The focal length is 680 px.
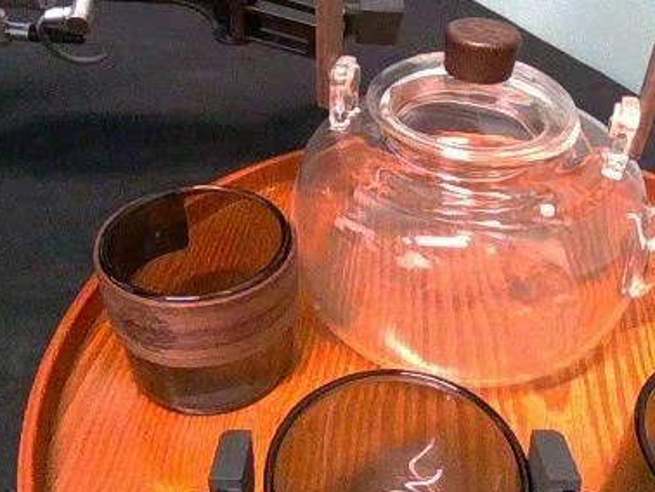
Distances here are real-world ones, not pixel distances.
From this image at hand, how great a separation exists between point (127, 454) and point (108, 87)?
0.326 meters

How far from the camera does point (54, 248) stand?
0.347 meters

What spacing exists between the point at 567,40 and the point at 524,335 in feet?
1.300

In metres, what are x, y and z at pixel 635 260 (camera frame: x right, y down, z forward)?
(0.118, 0.006, 0.254)

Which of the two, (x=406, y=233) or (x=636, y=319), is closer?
(x=406, y=233)

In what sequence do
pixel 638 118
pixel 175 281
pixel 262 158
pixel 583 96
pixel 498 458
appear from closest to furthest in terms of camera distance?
pixel 498 458 → pixel 638 118 → pixel 175 281 → pixel 262 158 → pixel 583 96

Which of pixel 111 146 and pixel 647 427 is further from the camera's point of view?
pixel 111 146

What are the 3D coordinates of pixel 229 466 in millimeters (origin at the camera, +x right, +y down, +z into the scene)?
(-23, 53, 164)

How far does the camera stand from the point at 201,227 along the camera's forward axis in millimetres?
283

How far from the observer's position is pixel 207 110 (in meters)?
0.471

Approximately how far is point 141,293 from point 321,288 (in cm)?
7.2

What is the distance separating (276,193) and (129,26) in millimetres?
309

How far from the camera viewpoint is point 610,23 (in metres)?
0.507

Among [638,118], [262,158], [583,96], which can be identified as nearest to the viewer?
[638,118]

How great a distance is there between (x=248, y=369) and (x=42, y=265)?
0.146 meters

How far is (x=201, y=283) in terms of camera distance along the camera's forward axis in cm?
29.7

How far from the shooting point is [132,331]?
0.232 metres

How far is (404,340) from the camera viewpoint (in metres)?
0.251

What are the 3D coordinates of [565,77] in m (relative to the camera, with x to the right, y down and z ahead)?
(0.184, -0.131, 0.517)

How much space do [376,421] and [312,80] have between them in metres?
0.359

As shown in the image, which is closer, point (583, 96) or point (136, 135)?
point (136, 135)

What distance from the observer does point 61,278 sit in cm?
32.9

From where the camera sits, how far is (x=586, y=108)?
1.562ft
